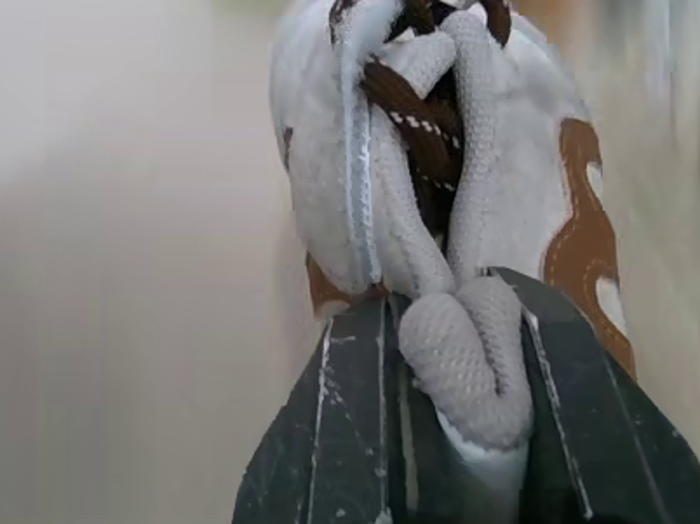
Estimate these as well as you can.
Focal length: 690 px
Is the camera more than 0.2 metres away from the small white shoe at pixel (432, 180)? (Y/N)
N.
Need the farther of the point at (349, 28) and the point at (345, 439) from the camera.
The point at (349, 28).
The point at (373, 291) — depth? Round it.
~0.09 metres.
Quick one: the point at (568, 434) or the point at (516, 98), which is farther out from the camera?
The point at (516, 98).
